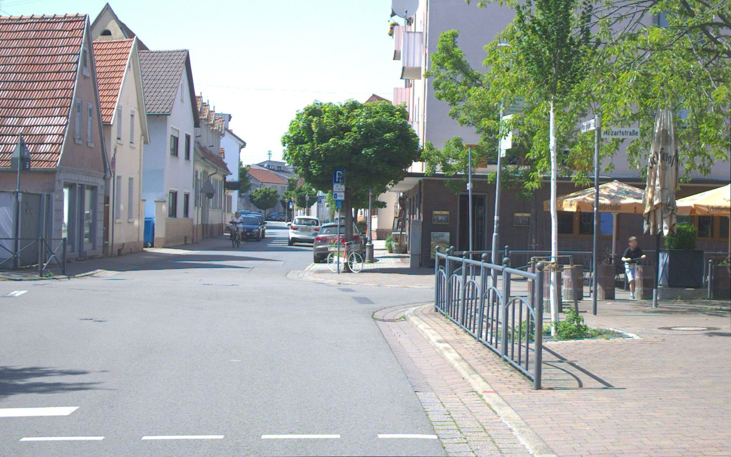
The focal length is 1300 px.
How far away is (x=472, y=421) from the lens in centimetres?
935

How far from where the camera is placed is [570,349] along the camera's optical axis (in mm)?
14189

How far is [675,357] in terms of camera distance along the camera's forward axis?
13273 millimetres

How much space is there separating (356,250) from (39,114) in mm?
10294

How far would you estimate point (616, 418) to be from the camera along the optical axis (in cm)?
929

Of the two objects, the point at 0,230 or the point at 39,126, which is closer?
the point at 0,230

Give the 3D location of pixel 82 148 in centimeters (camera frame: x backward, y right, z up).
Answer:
(-3902, -839, 223)

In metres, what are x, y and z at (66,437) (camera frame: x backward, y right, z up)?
(-8.62, -1.96, -1.40)

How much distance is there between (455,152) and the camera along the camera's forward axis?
3534 centimetres

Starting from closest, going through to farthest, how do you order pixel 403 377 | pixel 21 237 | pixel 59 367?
pixel 403 377, pixel 59 367, pixel 21 237

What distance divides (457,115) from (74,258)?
1237 cm

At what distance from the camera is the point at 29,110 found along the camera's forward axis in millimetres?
39070

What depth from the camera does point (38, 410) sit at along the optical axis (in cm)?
1005

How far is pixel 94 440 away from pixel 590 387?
4446mm

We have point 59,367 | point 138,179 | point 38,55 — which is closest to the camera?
point 59,367

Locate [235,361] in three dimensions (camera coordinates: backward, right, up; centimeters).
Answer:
(-1359, -133, -143)

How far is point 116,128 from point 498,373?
3423 centimetres

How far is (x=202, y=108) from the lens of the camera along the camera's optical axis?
6434cm

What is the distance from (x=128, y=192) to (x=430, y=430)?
128ft

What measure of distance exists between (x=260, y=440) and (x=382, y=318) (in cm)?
1203

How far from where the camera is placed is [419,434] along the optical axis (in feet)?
28.7

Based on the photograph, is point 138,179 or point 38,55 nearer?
point 38,55

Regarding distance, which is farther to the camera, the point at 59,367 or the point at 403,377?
the point at 59,367
